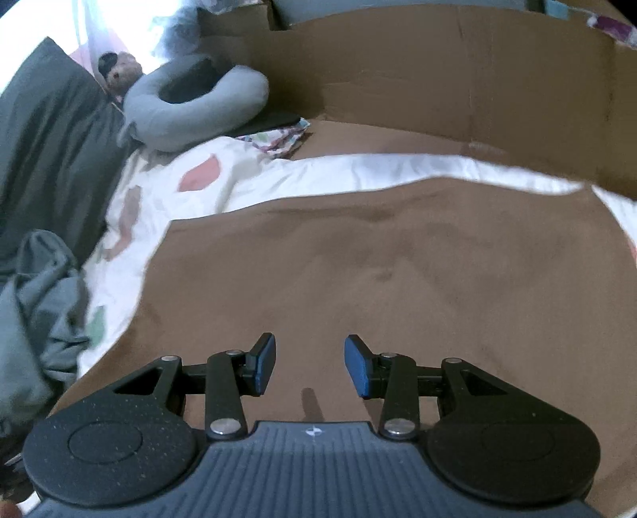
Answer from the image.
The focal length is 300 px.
[request] Find the depth of the point at (376,306).
[reply] approx. 226 mm
[request] What's the range from the camera to the point at (298,121)?
[reply] approx. 478 mm
[request] checking depth order, the point at (223,100) or the point at (470,44) nearer the camera?
[reply] the point at (470,44)
[request] Tell me the distance between the camera and the point at (213,444).
[reply] approx. 51 mm
